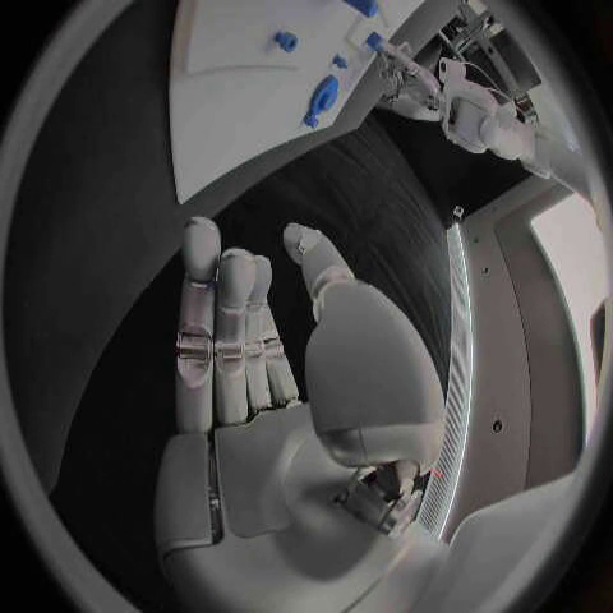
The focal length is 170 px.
I need the depth offset of pixel (x=408, y=271) relative to pixel (x=242, y=152), please. Round it. Use a full sentence.
Pixel (x=408, y=271) is more remote from the camera than pixel (x=242, y=152) by 0.99 m.

Please report the distance between the lens and pixel (x=404, y=257). Round it. Use a full sentence.
The camera depth at pixel (x=404, y=257) is 1.18 m.

Compute the norm of the vector from pixel (x=242, y=152) to pixel (x=408, y=271). Round it. Use a full sentence.
Taking depth into account, pixel (x=242, y=152) and pixel (x=408, y=271) are 1.33 m apart.

